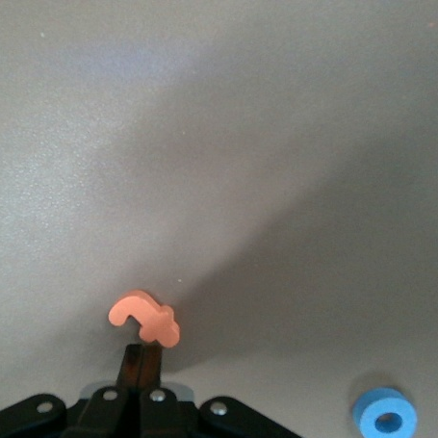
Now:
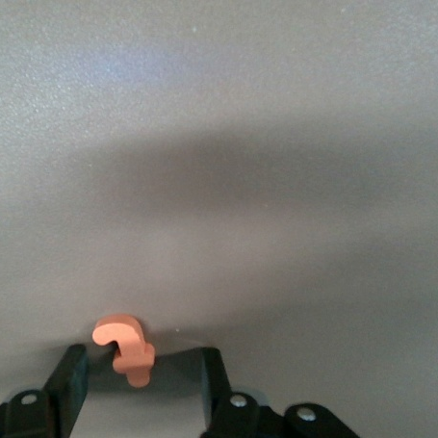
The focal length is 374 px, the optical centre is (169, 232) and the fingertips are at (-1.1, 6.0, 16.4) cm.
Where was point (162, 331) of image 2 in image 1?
[171, 290]
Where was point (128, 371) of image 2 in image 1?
[155, 335]
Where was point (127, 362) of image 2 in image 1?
[149, 328]
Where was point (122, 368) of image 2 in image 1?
[148, 335]
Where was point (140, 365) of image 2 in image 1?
[165, 326]
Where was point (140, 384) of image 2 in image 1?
[172, 343]
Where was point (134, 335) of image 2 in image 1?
[145, 304]
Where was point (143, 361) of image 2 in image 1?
[166, 321]
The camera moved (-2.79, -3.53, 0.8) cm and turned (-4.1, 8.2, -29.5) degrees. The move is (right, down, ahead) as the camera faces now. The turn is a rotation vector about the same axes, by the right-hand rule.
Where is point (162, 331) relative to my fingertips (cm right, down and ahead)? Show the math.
Same point in image 1: (171, 290)
Lens distortion: small
Without the rotation = (171, 290) rotated by (4.1, -8.2, 29.5) degrees = (97, 244)
Parallax in y = 244 - 331 = -87 px
Pixels from centre = 244 - 232 = 12 px
Depth = (focal length · move down - pixels from centre · move ahead) / parallax = (374 · (-3.53) - 12 · 0.8) / (-87) = (-1320.22 - 9.6) / (-87) = -1329.82 / (-87) = 15.3 cm
Right of the camera = (x - centre x) · depth / focal length = (162 - 169) · 15.3 / 374 = -0.3 cm
Down from the camera = (y - centre y) · depth / focal length = (331 - 232) · 15.3 / 374 = 4.0 cm
From the fingertips = (right, down, depth) - fingertips = (-0.3, 4.0, 15.3) - (-1.1, 6.0, 16.4) = (0.8, -2.0, -1.1) cm
Between the fingers? no
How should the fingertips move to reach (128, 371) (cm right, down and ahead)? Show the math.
Same point in image 1: (155, 335)
Lens distortion: small
Without the rotation = (155, 335) rotated by (4.1, -8.2, 29.5) degrees = (61, 276)
Parallax in y = 276 - 371 = -95 px
Pixels from centre = 276 - 232 = 44 px
Depth = (focal length · move down - pixels from centre · move ahead) / parallax = (374 · (-3.53) - 44 · 0.8) / (-95) = (-1320.22 - 35.2) / (-95) = -1355.42 / (-95) = 14.3 cm
Right of the camera = (x - centre x) · depth / focal length = (128 - 169) · 14.3 / 374 = -1.6 cm
Down from the camera = (y - centre y) · depth / focal length = (371 - 232) · 14.3 / 374 = 5.3 cm
From the fingertips = (right, down, depth) - fingertips = (-1.6, 5.3, 14.3) - (-1.1, 6.0, 16.4) = (-0.5, -0.7, -2.1) cm
Between the fingers? yes
